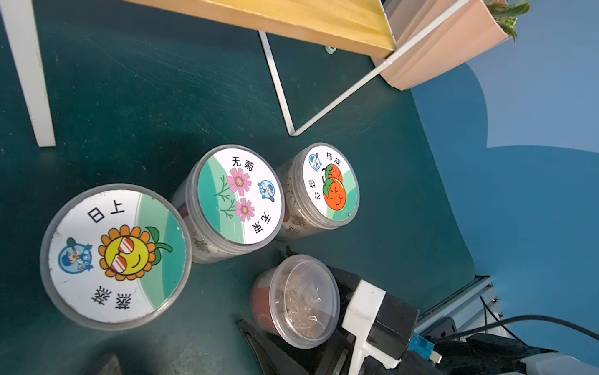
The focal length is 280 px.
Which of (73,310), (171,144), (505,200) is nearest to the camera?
(73,310)

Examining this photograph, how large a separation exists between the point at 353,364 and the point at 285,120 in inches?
10.89

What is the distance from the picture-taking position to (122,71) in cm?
26.1

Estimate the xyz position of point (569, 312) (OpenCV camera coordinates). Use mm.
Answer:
(484, 212, 580)

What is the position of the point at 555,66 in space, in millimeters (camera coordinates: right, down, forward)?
(433, -194, 557)

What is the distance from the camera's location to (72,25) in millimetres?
242

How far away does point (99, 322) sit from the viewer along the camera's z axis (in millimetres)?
137

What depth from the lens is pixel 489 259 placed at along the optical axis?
64.7cm

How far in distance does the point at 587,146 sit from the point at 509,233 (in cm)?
18.1

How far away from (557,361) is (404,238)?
0.22 m

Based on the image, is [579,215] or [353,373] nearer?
[353,373]

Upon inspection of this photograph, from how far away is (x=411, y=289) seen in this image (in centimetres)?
47.0

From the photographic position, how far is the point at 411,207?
0.54 meters

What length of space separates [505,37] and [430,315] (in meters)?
0.42

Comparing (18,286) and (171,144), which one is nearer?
(18,286)

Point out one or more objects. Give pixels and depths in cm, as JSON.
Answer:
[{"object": "upright seed container", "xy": [299, 304], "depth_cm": 26.0}]

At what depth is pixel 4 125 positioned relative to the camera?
0.19m

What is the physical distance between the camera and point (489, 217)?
2.088 feet
